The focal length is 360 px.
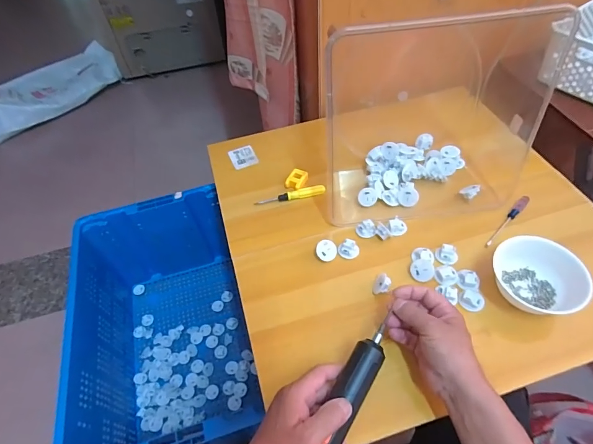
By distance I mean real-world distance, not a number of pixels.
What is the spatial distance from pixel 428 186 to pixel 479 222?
0.346 ft

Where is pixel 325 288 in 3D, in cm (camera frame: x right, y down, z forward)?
(4.3, 9.8, 53.7)

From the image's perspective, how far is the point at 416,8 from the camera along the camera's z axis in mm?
688

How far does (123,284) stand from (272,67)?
740 millimetres

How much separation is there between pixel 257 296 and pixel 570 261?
42.8cm

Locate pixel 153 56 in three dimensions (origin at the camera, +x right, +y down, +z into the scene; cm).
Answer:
(-70.5, -81.5, 179.2)

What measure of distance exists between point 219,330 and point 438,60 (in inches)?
32.80

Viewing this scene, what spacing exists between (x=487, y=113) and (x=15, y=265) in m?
1.426

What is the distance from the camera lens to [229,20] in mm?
865

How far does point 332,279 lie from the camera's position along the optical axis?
1.788ft

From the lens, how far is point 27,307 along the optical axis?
1097mm

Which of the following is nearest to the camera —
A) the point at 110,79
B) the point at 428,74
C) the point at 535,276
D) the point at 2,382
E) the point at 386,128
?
the point at 535,276

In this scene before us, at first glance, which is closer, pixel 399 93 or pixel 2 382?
pixel 399 93

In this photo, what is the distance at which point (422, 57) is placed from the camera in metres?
0.570

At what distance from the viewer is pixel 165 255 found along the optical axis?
111.3 centimetres

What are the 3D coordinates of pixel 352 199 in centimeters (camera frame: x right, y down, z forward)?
(9.6, -3.9, 62.8)

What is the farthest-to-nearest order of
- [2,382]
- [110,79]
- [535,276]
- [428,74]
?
[110,79] → [2,382] → [428,74] → [535,276]

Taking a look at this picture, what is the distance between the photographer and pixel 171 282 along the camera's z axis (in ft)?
3.710

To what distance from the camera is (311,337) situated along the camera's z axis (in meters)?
0.492

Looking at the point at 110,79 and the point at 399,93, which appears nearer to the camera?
the point at 399,93

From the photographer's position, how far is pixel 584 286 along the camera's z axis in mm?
469

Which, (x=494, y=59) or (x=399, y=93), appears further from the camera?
(x=494, y=59)

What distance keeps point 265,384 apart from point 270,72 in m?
0.686
